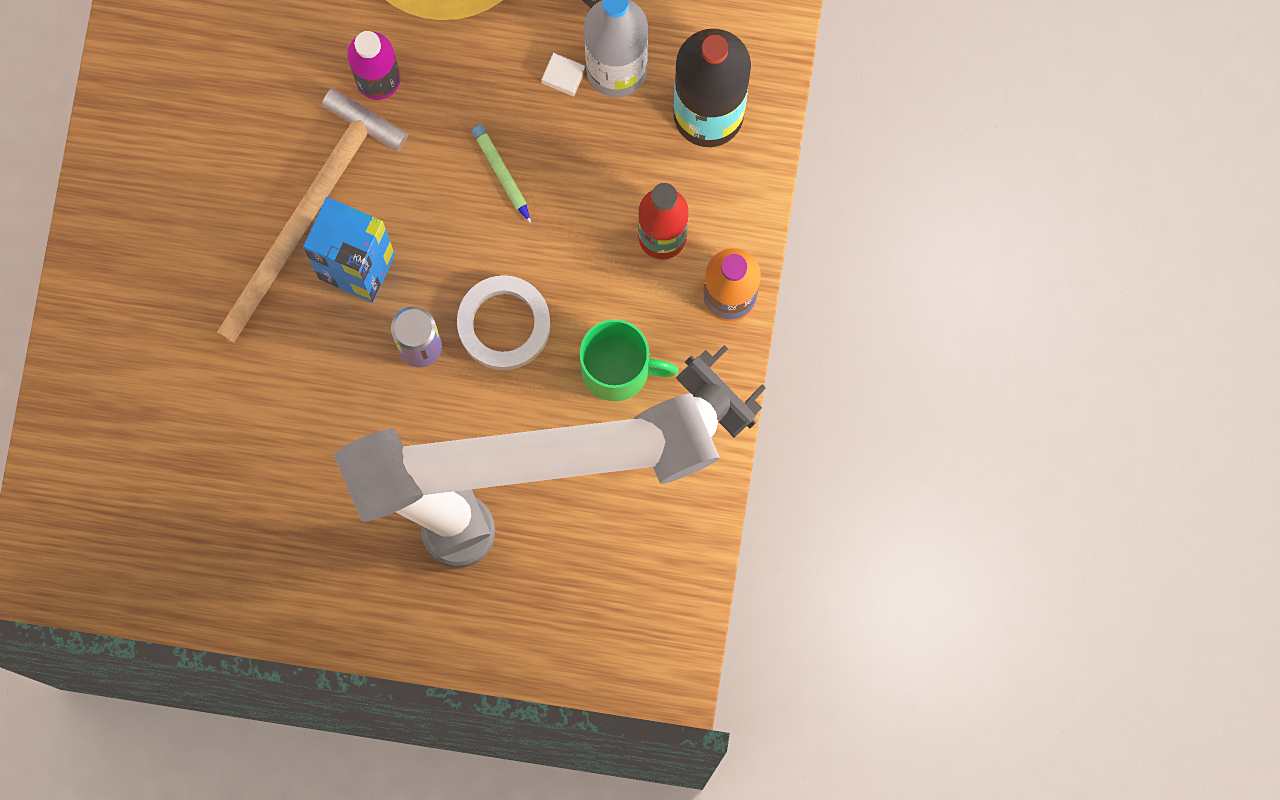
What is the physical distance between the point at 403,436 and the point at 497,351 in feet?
0.509

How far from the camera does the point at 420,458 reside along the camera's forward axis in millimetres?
3258

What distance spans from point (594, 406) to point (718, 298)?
8.84 inches

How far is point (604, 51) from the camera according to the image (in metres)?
3.833

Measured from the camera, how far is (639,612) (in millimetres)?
3927

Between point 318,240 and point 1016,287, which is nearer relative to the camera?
point 318,240

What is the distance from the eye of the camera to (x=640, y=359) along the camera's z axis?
397.0 centimetres

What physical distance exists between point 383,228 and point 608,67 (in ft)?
1.100

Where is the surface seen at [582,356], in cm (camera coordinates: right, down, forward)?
(-6.9, -5.2, 386.7)

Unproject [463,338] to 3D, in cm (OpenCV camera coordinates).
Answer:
(-21.5, -7.5, 395.3)

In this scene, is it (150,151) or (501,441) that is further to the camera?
(150,151)

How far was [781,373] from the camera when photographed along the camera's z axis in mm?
4667

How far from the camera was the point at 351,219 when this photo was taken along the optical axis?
3.793 meters

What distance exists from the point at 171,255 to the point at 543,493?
546 millimetres

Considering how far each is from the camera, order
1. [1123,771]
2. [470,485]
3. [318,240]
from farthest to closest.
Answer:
[1123,771]
[318,240]
[470,485]

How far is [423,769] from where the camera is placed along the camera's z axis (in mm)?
4579

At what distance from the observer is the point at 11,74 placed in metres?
4.731
